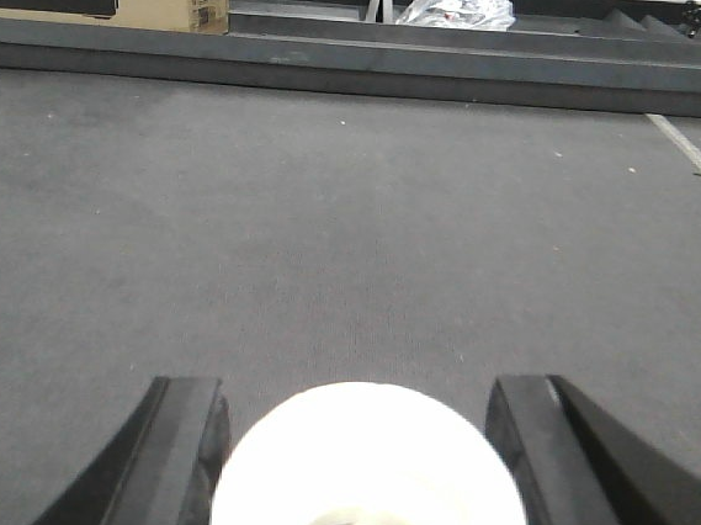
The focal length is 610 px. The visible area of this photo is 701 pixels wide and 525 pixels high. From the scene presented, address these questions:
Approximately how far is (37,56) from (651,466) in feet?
3.433

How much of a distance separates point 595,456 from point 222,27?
109.7 cm

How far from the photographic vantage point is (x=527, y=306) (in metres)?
0.548

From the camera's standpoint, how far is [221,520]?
0.094 m

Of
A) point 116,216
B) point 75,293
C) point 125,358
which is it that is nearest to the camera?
point 125,358

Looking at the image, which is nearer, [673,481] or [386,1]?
[673,481]

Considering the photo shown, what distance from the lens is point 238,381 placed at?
45.9 centimetres

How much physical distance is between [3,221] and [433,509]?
2.064ft

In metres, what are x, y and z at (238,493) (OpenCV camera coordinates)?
(-0.017, 0.036, 0.096)

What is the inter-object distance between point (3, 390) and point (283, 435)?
413 mm

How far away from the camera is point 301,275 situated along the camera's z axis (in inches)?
22.43

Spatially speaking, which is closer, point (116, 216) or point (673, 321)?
point (673, 321)

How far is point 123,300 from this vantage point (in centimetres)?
52.8

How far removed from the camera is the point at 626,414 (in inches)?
17.71

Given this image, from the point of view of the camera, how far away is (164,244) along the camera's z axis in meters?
0.599

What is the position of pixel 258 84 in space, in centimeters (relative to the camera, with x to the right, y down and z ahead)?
(-14.2, -27.3, 93.4)

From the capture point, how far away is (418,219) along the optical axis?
25.92 inches

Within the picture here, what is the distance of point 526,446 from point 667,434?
1.343 feet

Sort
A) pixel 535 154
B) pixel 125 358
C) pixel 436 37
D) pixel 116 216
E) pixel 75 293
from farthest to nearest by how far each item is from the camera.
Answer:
pixel 436 37 > pixel 535 154 > pixel 116 216 > pixel 75 293 > pixel 125 358

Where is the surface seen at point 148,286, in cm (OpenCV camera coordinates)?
(-17.9, 2.1, 54.5)

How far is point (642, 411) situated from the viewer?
0.452 metres

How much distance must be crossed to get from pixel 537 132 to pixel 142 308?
594mm

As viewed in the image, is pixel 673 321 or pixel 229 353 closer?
pixel 229 353
